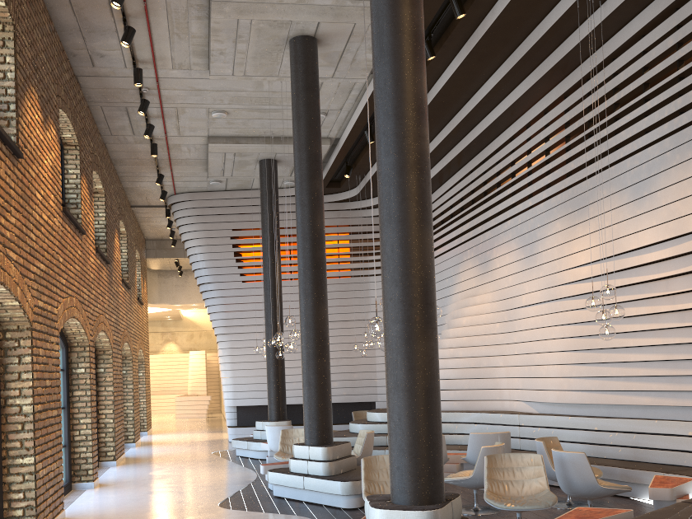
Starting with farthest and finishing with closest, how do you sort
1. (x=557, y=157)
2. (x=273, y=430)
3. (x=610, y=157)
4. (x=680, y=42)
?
(x=273, y=430)
(x=557, y=157)
(x=610, y=157)
(x=680, y=42)

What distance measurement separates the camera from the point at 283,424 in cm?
1405

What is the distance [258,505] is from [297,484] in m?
0.56

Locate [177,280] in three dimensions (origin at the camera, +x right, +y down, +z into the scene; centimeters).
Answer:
(-699, 87, 3000)

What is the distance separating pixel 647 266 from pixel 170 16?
6475mm

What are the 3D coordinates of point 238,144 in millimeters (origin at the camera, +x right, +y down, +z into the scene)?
(-2039, -2149, 14027)

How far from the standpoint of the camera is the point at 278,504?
8809 millimetres

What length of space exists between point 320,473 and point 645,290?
437 centimetres

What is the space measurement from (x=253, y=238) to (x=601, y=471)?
12618 mm

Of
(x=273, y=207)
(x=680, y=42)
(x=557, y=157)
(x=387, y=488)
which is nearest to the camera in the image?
(x=387, y=488)

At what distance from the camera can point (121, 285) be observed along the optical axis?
15922 millimetres

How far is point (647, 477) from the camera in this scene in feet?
26.9

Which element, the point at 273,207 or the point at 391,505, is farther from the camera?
the point at 273,207

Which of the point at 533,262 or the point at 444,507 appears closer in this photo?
the point at 444,507

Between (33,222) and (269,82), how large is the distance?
5.07 m

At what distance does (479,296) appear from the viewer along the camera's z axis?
501 inches

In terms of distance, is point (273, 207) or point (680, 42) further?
point (273, 207)

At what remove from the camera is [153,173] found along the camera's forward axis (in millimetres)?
16086

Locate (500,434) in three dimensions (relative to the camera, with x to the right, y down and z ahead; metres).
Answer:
(2.03, 2.30, 9.43)

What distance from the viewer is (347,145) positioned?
1424 cm

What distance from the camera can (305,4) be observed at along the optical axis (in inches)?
357

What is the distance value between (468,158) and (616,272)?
16.8 feet

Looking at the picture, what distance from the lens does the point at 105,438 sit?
43.9 ft
